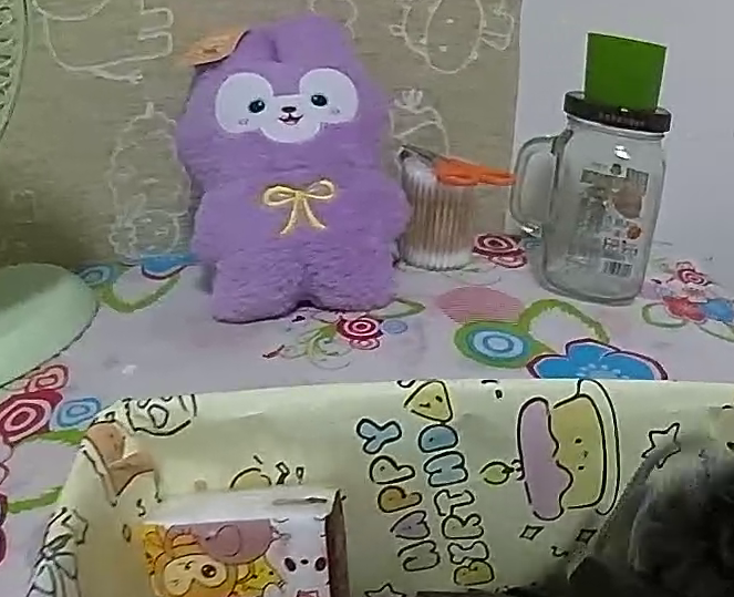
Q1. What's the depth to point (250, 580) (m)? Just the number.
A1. 0.16

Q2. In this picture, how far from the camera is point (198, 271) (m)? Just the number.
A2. 0.51

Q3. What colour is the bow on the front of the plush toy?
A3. The bow is yellow.

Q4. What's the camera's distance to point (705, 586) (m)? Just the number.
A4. 0.09

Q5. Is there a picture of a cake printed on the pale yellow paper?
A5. Yes, a cake is printed on the pale yellow paper.

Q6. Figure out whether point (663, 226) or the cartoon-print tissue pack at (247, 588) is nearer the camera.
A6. cartoon-print tissue pack at (247, 588)

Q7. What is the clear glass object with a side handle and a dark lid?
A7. A mason jar mug

